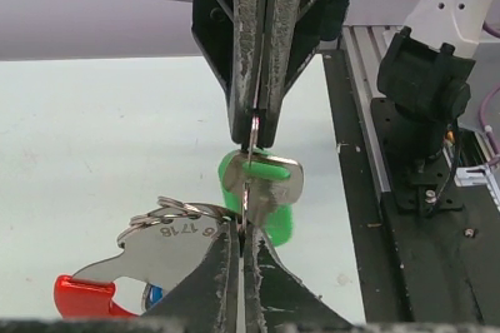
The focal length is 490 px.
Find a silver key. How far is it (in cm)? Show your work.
Position in the image: (269, 194)
Endpoints: (239, 198), (289, 159)
Size in the image = sqrt((289 - 239)^2 + (198 - 159)^2) = 63 px
Real size ≈ 2.0 cm
Depth = focal length * real size / size in the image = 490 * 2.0 / 63 = 15.6 cm
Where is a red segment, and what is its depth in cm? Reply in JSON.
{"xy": [76, 298], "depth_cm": 18.2}
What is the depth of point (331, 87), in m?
0.71
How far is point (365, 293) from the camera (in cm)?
46.1
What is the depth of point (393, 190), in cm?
53.4
